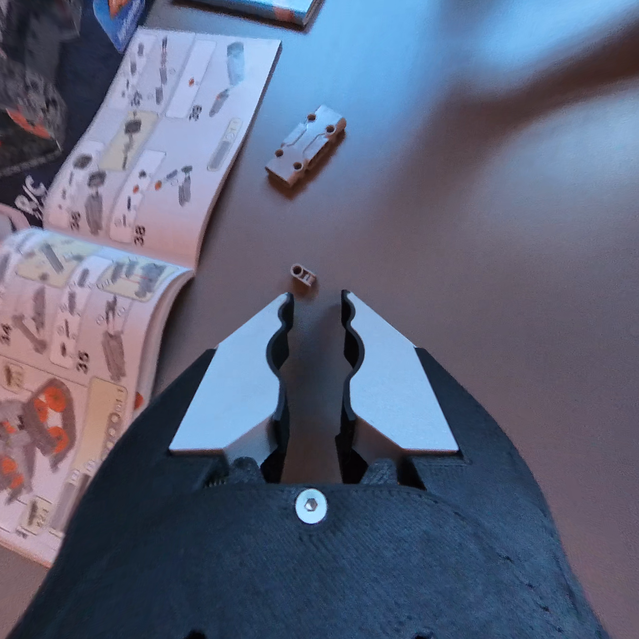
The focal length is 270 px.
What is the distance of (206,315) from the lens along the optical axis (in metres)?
0.167

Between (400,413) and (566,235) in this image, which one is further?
(566,235)

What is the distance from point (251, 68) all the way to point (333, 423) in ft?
0.826

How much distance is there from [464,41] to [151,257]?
25.3 cm

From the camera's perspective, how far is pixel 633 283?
0.140 metres

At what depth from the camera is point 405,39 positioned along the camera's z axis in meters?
0.185

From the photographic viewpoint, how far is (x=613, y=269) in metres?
0.142

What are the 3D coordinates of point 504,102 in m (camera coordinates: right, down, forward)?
(0.116, -0.136, 0.168)

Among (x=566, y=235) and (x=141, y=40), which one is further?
(x=141, y=40)

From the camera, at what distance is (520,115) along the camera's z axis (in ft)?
0.541

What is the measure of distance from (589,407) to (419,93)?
209mm

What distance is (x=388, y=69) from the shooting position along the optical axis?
0.183m

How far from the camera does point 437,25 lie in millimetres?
184

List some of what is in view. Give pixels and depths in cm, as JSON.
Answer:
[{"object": "open instruction booklet", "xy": [114, 215], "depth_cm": 18.0}, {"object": "grey table", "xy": [449, 276], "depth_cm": 15.3}]

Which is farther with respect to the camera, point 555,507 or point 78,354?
point 78,354

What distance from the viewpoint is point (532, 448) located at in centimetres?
13.2

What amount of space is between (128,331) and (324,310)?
0.361ft

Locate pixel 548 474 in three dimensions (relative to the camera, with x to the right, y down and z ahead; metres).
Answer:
(0.110, 0.075, 0.129)
